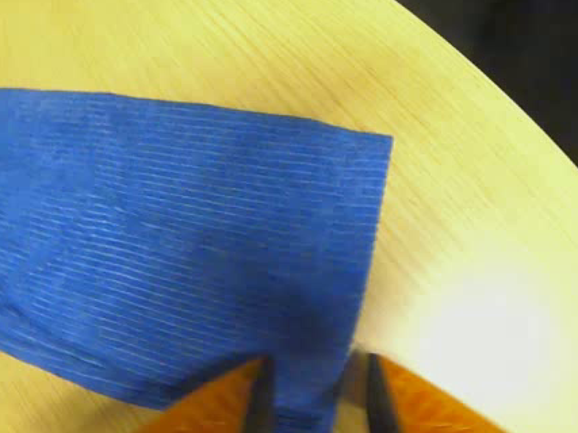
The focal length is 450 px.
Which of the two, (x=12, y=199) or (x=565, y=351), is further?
(x=12, y=199)

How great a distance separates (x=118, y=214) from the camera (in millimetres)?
181

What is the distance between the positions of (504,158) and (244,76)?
0.430ft

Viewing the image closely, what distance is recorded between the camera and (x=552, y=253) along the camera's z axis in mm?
159

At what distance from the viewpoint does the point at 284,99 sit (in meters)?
0.195

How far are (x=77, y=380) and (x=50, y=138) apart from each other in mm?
136

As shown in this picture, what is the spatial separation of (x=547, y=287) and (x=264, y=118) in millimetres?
149

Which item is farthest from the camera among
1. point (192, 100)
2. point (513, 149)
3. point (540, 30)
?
point (540, 30)

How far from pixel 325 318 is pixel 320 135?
87 millimetres

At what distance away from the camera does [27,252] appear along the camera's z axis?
0.584 feet

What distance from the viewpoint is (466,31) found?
579 millimetres

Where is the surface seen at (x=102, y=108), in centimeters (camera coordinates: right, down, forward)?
(-9.7, -6.2, 20.2)

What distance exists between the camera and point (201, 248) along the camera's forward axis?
173 millimetres

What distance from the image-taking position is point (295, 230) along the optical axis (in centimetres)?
17.2

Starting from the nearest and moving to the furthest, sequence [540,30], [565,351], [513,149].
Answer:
[565,351]
[513,149]
[540,30]

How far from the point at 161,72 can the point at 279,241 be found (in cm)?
12.0

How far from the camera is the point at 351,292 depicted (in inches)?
6.36

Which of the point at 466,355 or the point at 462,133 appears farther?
the point at 462,133

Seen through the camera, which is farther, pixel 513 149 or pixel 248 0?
pixel 248 0

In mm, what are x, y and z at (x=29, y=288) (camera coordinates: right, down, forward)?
(-120, 38, 170)

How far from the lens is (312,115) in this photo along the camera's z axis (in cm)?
19.1

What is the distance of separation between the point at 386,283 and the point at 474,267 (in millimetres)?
37

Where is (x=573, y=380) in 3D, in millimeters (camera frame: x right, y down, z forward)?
(118, 80, 141)
